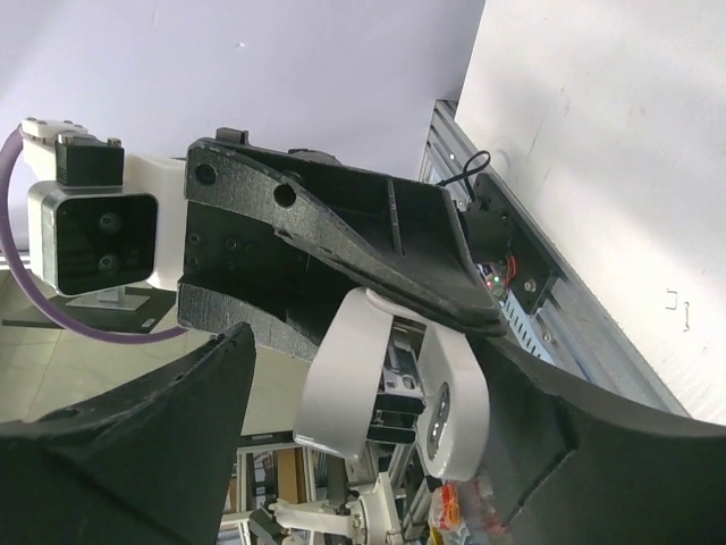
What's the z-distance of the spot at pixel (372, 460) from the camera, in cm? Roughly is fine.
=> 281 cm.
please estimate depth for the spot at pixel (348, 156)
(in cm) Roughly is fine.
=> 77 cm.
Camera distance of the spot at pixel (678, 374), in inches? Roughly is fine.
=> 12 in.
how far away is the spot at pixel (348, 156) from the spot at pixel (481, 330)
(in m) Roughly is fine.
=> 0.69 m.
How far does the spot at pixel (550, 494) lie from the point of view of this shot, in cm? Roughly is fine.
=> 8 cm.
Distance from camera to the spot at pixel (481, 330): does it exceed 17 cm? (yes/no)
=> No.
